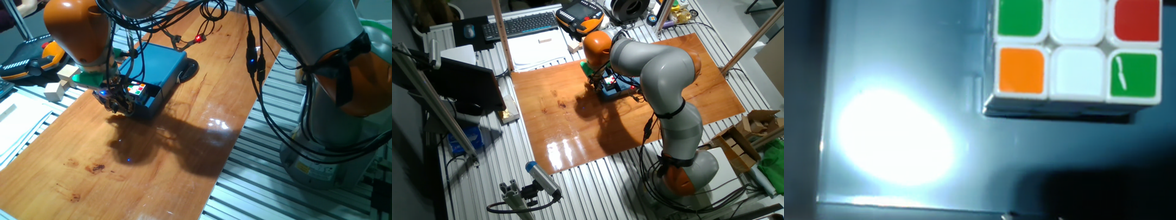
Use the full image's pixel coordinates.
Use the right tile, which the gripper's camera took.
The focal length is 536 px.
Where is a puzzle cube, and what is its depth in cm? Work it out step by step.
Location: (1078, 25)
Edges: (991, 26), (1162, 34)
Size in pixels = √((1162 − 991)² + (34 − 26)²) = 171 px
Actual size ≈ 6.0 cm
Distance from the camera = focal length × actual size / size in pixels = 536 × 6.0 / 171 = 18.8 cm
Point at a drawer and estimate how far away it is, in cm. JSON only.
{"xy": [794, 90], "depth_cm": 21.1}
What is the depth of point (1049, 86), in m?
0.189
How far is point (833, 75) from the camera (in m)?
0.245
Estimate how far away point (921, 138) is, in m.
0.242
